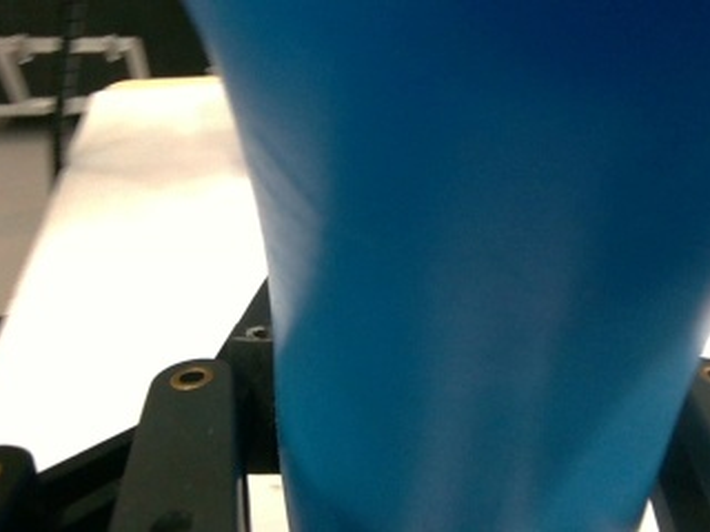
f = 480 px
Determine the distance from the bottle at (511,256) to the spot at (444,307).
0.3 in.

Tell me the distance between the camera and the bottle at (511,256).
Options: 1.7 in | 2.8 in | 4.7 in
1.7 in

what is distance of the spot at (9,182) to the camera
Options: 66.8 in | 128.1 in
66.8 in

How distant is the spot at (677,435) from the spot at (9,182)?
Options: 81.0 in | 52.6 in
81.0 in

